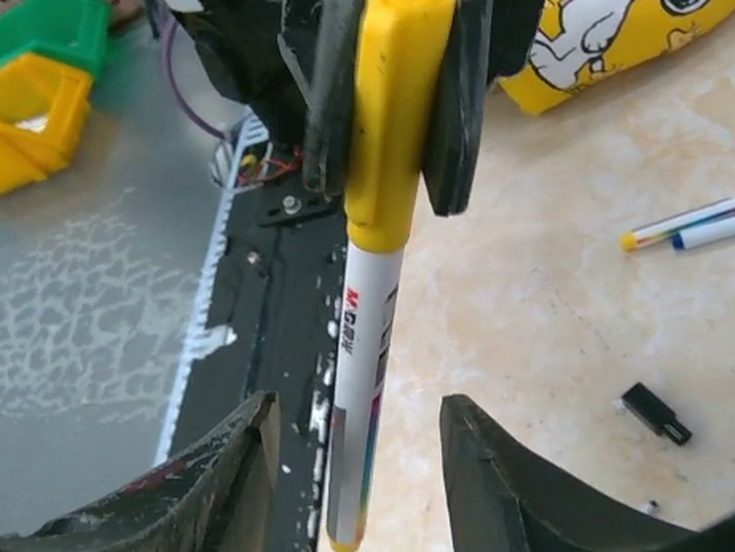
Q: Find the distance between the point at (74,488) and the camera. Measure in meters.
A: About 0.429 m.
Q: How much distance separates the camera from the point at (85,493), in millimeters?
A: About 421 mm.
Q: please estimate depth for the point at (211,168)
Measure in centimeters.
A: About 57.1 cm.
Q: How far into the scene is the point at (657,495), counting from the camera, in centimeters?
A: About 27.4 cm.
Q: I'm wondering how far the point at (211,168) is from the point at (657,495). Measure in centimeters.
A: About 44.8 cm.
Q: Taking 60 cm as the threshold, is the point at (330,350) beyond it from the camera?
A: Nope.
